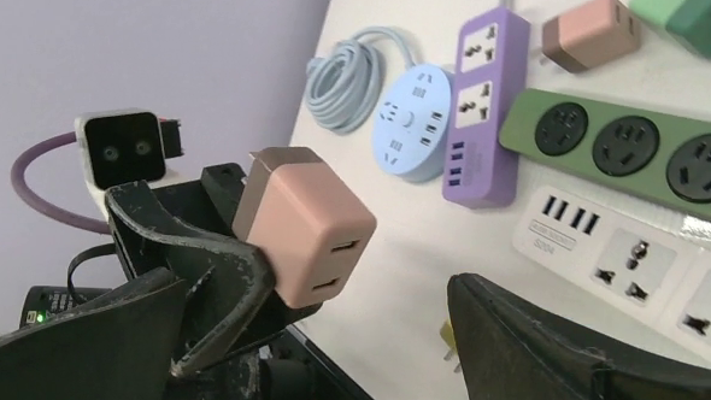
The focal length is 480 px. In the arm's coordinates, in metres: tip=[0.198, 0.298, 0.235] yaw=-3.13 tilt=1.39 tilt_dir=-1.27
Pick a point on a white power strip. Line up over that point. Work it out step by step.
White power strip: at (647, 272)
Going straight down, the gripper lands at: (654, 337)
Error right in the image: about 0.016 m
Error up in the image: about 0.030 m
Image right, in the arm's axes = (cos(yaw), sin(yaw)) = (cos(-3.13), sin(-3.13)) = (-1.000, -0.012)
Image up, in the arm's axes = (-sin(yaw), cos(yaw)) = (0.012, -1.000)
Move = error right * image right + error up * image up = 0.016 * (-1.000, -0.012) + 0.030 * (0.012, -1.000) = (-0.016, -0.030) m
Goal = tip + move = (0.198, 0.298) + (-0.016, -0.030) = (0.182, 0.268) m
Length of the move = sqrt((-0.016)^2 + (-0.030)^2) = 0.034 m
Lined up to begin with (within 0.02 m)? 0.034 >= 0.02, so no
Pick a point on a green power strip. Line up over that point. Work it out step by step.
Green power strip: at (645, 154)
Going straight down, the gripper lands at: (654, 337)
Error right in the image: about 0.029 m
Error up in the image: about 0.095 m
Image right, in the arm's axes = (cos(yaw), sin(yaw)) = (cos(-3.13), sin(-3.13)) = (-1.000, -0.012)
Image up, in the arm's axes = (-sin(yaw), cos(yaw)) = (0.012, -1.000)
Move = error right * image right + error up * image up = 0.029 * (-1.000, -0.012) + 0.095 * (0.012, -1.000) = (-0.028, -0.095) m
Goal = tip + move = (0.198, 0.298) + (-0.028, -0.095) = (0.170, 0.203) m
Length of the move = sqrt((-0.028)^2 + (-0.095)^2) = 0.099 m
Lined up to begin with (within 0.02 m)? 0.099 >= 0.02, so no
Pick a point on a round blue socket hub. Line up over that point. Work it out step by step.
Round blue socket hub: at (412, 116)
Going straight down, the gripper lands at: (654, 337)
Error right in the image: about -0.145 m
Error up in the image: about 0.216 m
Image right, in the arm's axes = (cos(yaw), sin(yaw)) = (cos(-3.13), sin(-3.13)) = (-1.000, -0.012)
Image up, in the arm's axes = (-sin(yaw), cos(yaw)) = (0.012, -1.000)
Move = error right * image right + error up * image up = -0.145 * (-1.000, -0.012) + 0.216 * (0.012, -1.000) = (0.148, -0.214) m
Goal = tip + move = (0.198, 0.298) + (0.148, -0.214) = (0.346, 0.084) m
Length of the move = sqrt(0.148^2 + (-0.214)^2) = 0.260 m
Lined up to begin with (within 0.02 m)? 0.260 >= 0.02, so no
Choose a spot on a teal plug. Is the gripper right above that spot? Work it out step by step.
Teal plug: at (671, 1)
Going straight down, the gripper lands at: (654, 337)
Error right in the image: about 0.064 m
Error up in the image: about 0.169 m
Image right, in the arm's axes = (cos(yaw), sin(yaw)) = (cos(-3.13), sin(-3.13)) = (-1.000, -0.012)
Image up, in the arm's axes = (-sin(yaw), cos(yaw)) = (0.012, -1.000)
Move = error right * image right + error up * image up = 0.064 * (-1.000, -0.012) + 0.169 * (0.012, -1.000) = (-0.062, -0.170) m
Goal = tip + move = (0.198, 0.298) + (-0.062, -0.170) = (0.136, 0.128) m
Length of the move = sqrt((-0.062)^2 + (-0.170)^2) = 0.181 m
Lined up (within 0.02 m)? 0.181 >= 0.02, so no
